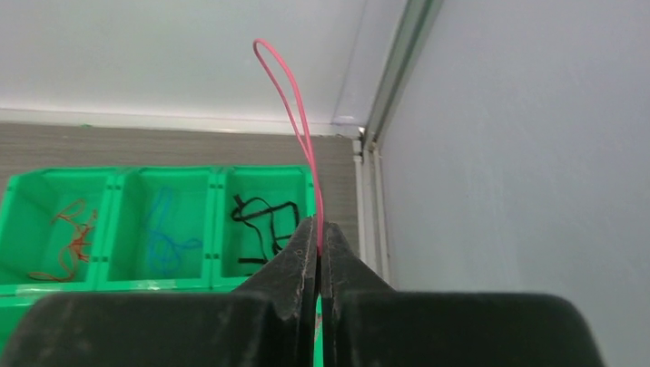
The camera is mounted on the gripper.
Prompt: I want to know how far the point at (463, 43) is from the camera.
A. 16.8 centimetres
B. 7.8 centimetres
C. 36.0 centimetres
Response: C

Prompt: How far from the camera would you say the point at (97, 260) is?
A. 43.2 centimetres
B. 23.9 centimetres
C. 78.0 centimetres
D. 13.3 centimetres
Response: A

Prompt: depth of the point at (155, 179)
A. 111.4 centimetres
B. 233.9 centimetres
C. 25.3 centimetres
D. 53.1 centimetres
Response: D

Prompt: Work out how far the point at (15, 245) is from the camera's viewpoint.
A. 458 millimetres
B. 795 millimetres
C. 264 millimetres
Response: A

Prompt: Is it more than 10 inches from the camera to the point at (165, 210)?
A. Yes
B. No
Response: A

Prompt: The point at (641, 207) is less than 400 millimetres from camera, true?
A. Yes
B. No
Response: A

